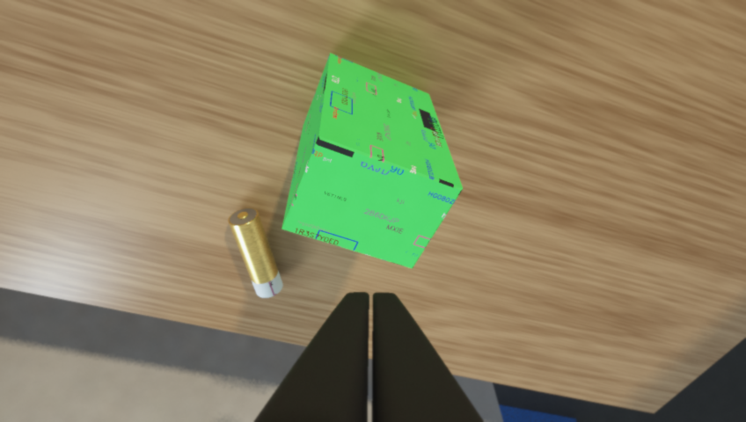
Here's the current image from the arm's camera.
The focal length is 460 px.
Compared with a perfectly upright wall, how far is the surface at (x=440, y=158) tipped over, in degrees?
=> 0
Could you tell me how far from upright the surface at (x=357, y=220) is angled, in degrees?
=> 90
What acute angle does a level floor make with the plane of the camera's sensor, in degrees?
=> 35
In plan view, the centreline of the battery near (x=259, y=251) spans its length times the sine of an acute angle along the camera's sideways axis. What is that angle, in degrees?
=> 5
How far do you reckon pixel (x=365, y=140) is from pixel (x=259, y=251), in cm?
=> 16.5
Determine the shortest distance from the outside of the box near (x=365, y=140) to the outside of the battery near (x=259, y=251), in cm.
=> 7.1
